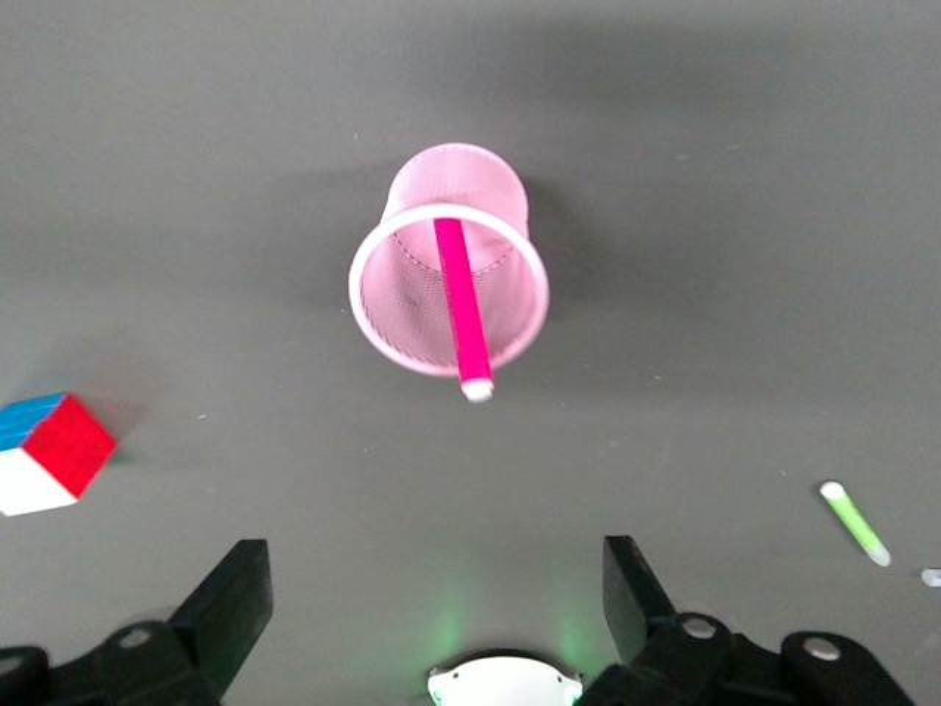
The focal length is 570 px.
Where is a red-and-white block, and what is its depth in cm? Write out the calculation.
Location: (56, 447)
Edge pixels: (58, 394), (58, 506)
Size in pixels = 506 - 394 = 112 px
Actual size: about 8.3 cm
Depth = focal length * actual size / size in pixels = 570 * 8.3 / 112 = 42.2 cm
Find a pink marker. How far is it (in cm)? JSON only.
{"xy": [472, 353], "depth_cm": 27.1}
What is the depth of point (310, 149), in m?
0.318
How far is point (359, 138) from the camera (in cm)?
31.4
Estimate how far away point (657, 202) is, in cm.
33.3
